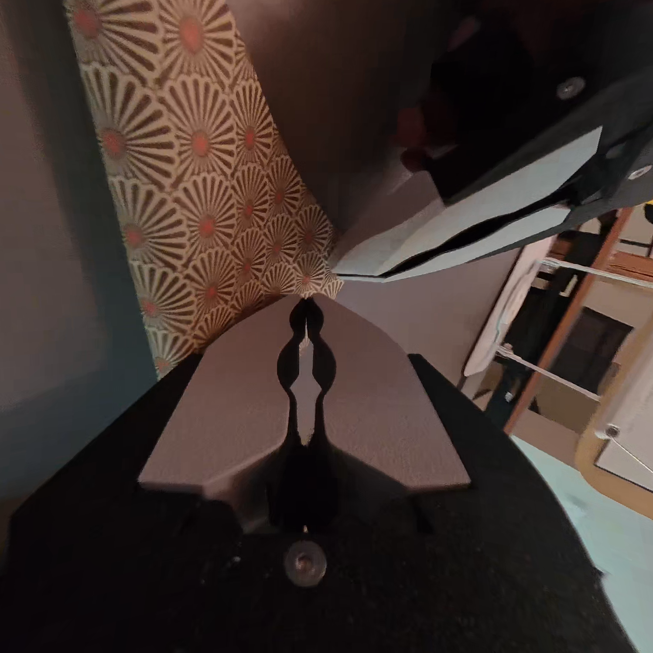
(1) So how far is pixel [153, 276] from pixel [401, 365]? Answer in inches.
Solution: 2.6 inches
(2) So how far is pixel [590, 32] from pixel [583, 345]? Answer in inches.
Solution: 98.5 inches
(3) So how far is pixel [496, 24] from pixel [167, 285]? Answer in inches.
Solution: 4.7 inches
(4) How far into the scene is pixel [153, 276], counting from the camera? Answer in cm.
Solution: 8.2 centimeters
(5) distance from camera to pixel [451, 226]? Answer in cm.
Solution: 11.9 centimeters
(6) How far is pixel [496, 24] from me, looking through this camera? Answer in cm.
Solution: 10.3 centimeters
